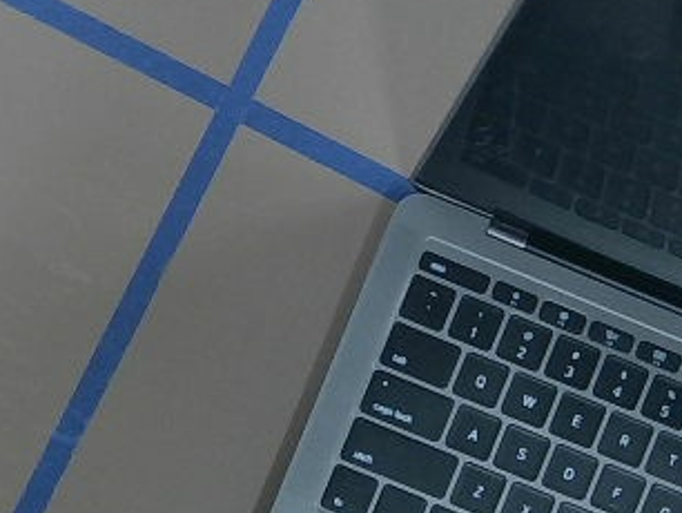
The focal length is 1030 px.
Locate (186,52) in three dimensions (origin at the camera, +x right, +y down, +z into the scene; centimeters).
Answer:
(-5.7, -7.5, 38.3)

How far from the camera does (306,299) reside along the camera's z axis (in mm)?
384

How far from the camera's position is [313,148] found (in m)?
0.39

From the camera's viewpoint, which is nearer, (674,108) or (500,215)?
(674,108)

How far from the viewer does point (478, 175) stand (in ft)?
1.17

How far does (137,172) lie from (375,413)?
0.12m

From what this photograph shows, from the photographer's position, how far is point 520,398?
0.38m

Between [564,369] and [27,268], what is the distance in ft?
0.66

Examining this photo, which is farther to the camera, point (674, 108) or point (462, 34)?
point (462, 34)

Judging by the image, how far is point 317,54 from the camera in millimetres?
385

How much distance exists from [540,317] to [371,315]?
6.3cm

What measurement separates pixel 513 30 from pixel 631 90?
0.04m

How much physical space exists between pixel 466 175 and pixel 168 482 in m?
0.16

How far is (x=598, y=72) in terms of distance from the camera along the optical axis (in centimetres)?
27.6

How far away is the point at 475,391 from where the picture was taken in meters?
0.38

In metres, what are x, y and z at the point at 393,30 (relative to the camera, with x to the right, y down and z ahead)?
(0.019, -0.084, 0.387)

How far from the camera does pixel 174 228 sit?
383mm

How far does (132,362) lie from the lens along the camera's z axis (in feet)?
1.25

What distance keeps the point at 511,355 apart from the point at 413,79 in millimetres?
109

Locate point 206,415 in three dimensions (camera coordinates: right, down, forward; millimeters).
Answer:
(-50, 59, 382)
